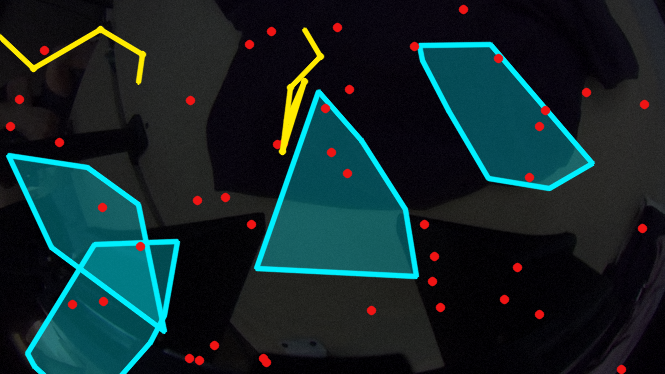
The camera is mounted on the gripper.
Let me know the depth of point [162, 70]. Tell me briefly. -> It's roughly 19.1 cm from the lens.
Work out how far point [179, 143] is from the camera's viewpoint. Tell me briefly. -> 19.7 cm from the camera.
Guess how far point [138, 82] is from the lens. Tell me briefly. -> Around 20.1 cm.
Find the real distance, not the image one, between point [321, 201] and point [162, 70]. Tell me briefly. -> 21.4 cm
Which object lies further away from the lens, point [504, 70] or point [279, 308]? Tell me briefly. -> Point [279, 308] is the more distant one.
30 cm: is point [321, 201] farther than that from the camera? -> no
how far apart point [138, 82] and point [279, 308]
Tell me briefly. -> I'd say 30.1 cm.
